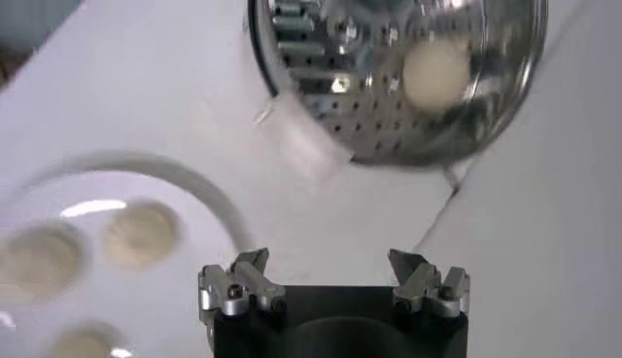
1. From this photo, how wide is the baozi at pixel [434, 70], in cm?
Approximately 6.9 cm.
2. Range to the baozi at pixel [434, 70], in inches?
Depth: 13.1 in.
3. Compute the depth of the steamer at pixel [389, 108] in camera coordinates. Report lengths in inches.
The camera is 14.0 in from the steamer at pixel [389, 108].
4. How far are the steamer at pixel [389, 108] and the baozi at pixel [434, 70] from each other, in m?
Best guess: 0.060 m.
